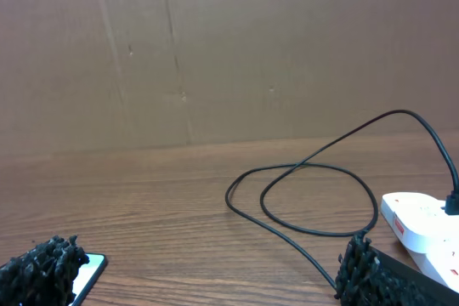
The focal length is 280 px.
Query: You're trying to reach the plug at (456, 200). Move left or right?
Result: Right for the plug at (456, 200).
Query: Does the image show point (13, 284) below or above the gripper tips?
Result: Point (13, 284) appears below the gripper tips in the image.
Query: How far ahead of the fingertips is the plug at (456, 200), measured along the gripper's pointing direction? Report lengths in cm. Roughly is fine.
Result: Something like 15 cm.
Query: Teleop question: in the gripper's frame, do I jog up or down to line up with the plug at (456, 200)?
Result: It's down in the gripper's frame.
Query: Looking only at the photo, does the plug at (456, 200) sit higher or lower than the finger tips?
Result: The plug at (456, 200) is higher in the photo.
